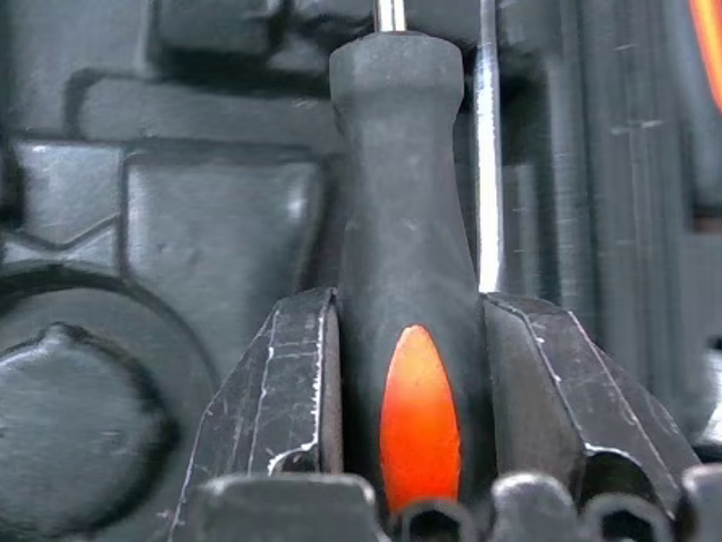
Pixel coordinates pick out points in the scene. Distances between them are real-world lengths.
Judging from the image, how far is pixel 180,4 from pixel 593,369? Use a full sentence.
The distance separating pixel 180,4 and pixel 593,369 is roughly 3.7 in.

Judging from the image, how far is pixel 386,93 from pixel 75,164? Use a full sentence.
The distance separating pixel 386,93 and pixel 75,164 is roughly 2.2 in.

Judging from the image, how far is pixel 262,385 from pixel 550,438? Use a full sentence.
The distance separating pixel 262,385 and pixel 550,438 is roughly 1.2 in.

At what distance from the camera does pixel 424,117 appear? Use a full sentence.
As far as I can tell, pixel 424,117 is 3.7 in from the camera.

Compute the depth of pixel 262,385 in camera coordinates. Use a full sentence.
Looking through the camera, pixel 262,385 is about 2.7 in away.

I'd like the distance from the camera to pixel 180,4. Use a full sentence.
In this image, the depth of pixel 180,4 is roughly 4.6 in.

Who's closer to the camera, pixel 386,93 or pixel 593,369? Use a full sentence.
Of pixel 593,369 and pixel 386,93, the one nearer the lens is pixel 593,369.

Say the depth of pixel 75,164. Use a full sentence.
Pixel 75,164 lies at roughly 4.4 in from the camera.

